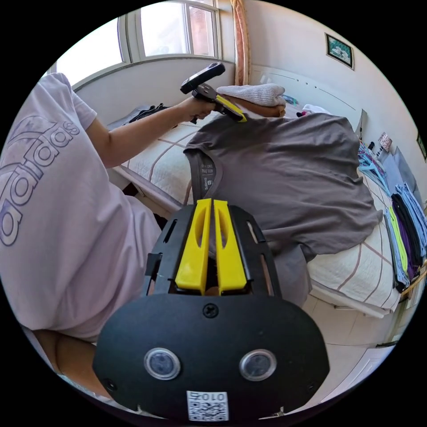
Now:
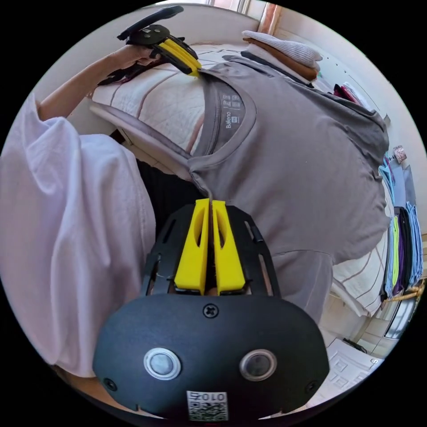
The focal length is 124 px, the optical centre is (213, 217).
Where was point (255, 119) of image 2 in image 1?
[222, 179]
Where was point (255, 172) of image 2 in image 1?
hidden
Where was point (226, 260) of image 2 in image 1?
moved
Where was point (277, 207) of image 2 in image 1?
hidden
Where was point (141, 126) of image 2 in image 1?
[152, 187]
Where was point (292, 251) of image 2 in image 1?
hidden
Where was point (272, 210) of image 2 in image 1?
hidden
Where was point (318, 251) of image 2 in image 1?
[281, 262]
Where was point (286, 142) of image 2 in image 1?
[245, 189]
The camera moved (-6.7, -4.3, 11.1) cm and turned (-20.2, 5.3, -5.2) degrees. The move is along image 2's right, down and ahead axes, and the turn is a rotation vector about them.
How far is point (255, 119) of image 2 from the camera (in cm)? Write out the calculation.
Same point in image 1: (222, 179)
Lens distortion: too large to triangulate
Estimated depth ≈ 18.6 cm
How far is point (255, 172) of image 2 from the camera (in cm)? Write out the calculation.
Same point in image 1: hidden, so can't triangulate
Estimated depth ≈ 20.9 cm
